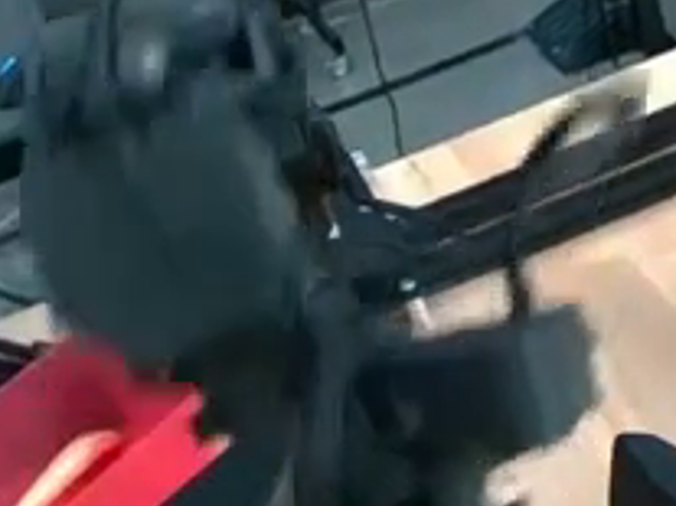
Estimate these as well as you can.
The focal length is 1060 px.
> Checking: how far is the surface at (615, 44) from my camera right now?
111.6 in.
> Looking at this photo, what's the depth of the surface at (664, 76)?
30.7 in.
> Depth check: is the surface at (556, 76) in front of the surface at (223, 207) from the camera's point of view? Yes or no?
No.
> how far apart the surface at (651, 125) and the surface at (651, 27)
85.6 in.
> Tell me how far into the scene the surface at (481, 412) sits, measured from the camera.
11.1 in.
